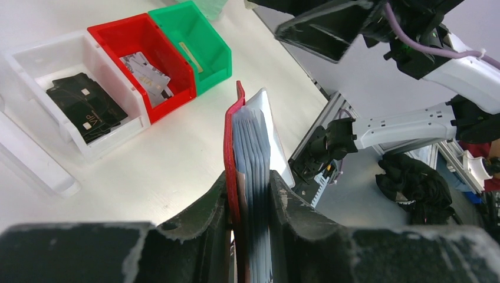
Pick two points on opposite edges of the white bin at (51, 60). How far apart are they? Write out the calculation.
True span ≈ 12.5 cm
Edges: (49, 113), (111, 60)
Span in pixels = sqrt((111 - 49)^2 + (113 - 60)^2) = 82 px
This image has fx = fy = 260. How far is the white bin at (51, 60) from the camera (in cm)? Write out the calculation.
Distance = focal length * true span / span in pixels = 260 * 12.5 / 82 = 39.6 cm
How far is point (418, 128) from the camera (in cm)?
51.0
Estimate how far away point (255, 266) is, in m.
0.114
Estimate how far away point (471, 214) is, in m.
3.383
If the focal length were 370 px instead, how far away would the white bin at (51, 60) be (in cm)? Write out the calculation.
Distance = focal length * true span / span in pixels = 370 * 12.5 / 82 = 56.4 cm
